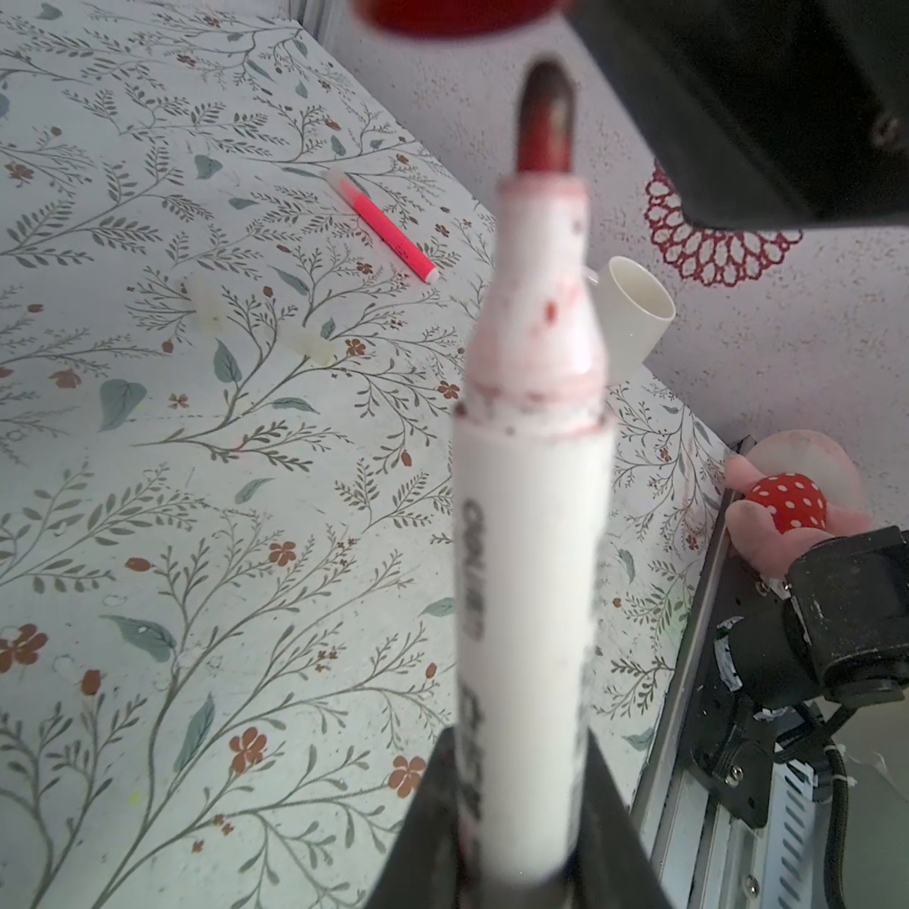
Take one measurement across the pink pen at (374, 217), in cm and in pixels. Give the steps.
True size ≈ 14.1 cm
Edges: (328, 171), (433, 277)
Size in the image = √((433 - 328)² + (277 - 171)²) = 149 px
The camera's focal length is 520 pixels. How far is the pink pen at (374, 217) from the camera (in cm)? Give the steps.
Depth = focal length × true size / size in the image = 520 × 14.1 / 149 = 49.2 cm
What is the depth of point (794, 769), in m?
0.387
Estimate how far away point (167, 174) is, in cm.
38.0
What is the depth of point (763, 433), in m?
0.637
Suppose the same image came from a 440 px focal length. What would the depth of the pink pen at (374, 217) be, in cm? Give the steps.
Depth = focal length × true size / size in the image = 440 × 14.1 / 149 = 41.6 cm
